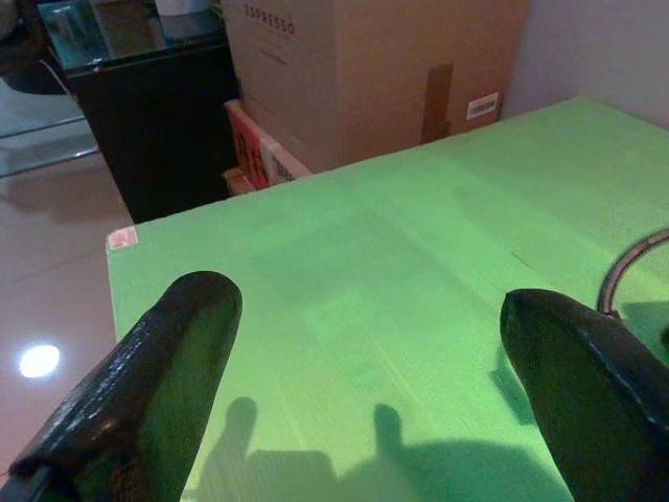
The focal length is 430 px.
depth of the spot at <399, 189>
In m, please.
0.401 m

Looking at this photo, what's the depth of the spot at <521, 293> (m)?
0.094 m

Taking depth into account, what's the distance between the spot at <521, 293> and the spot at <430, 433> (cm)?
15.6 cm

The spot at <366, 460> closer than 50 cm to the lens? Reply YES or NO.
YES

